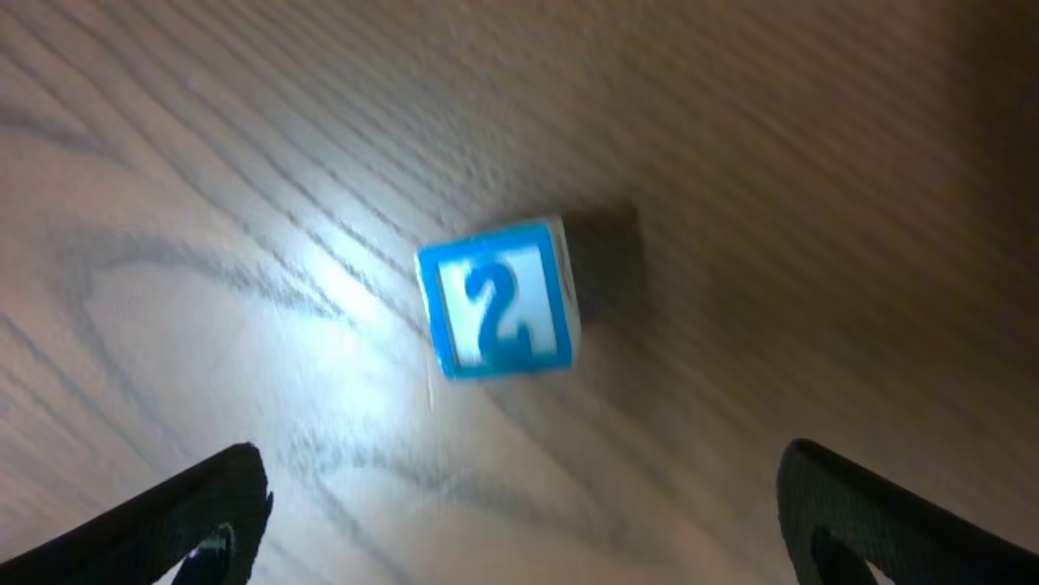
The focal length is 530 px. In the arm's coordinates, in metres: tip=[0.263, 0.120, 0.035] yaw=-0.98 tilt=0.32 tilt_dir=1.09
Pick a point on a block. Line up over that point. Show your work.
Block: pixel (495, 278)
Spot straight below the gripper: (542, 393)
Offset right in the image ≈ -0.007 m
Offset up in the image ≈ 0.035 m
Image right, in the arm's axes = (cos(yaw), sin(yaw)) = (cos(-0.98), sin(-0.98)) = (0.557, -0.830)
Image up, in the arm's axes = (-sin(yaw), cos(yaw)) = (0.830, 0.557)
Move = offset right * image right + offset up * image up = -0.007 * (0.557, -0.830) + 0.035 * (0.830, 0.557) = (0.025, 0.025) m
New position = tip + move = (0.263, 0.120) + (0.025, 0.025) = (0.288, 0.145) m
Distance to move = sqrt(0.025^2 + 0.025^2) = 0.035 m
Lined up already (within 0.02 m)? 0.035 >= 0.02, so no
